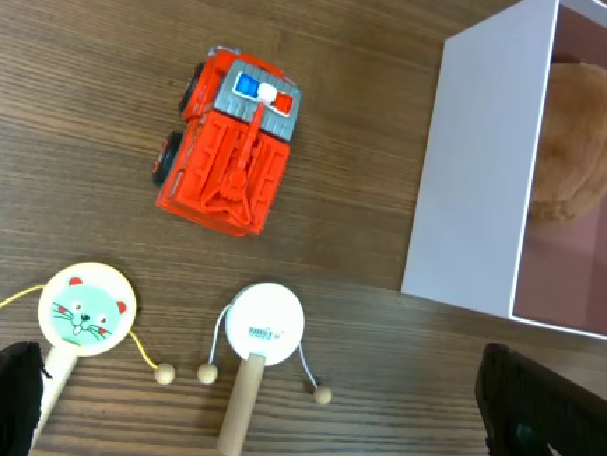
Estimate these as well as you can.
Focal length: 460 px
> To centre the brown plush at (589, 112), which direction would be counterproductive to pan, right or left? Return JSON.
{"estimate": "left"}
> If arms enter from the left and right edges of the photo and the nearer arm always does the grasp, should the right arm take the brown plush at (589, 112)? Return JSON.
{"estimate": "yes"}
